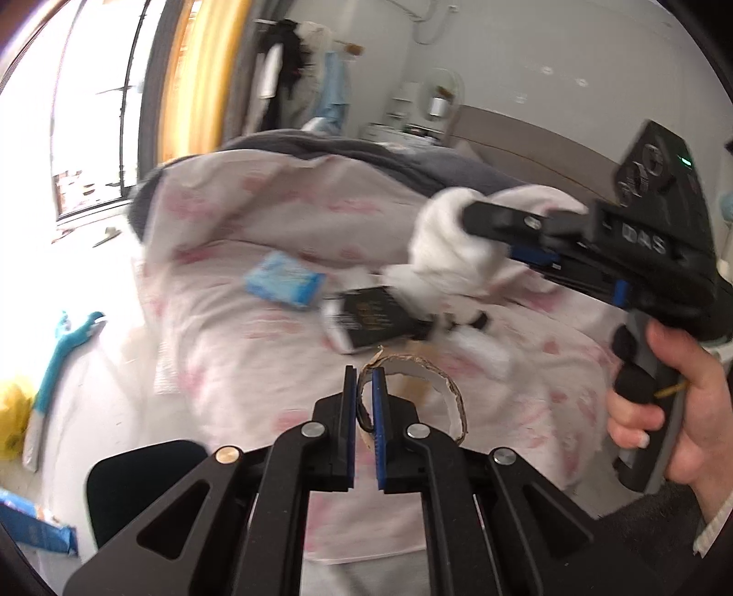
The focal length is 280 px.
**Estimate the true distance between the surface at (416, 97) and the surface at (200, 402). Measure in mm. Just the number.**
2828

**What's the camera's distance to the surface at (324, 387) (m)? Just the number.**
0.201

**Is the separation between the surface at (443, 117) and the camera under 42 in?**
no

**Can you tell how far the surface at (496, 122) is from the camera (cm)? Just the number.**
166.0

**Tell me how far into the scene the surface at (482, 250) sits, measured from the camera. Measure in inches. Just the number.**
5.2

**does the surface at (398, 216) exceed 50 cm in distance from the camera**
no

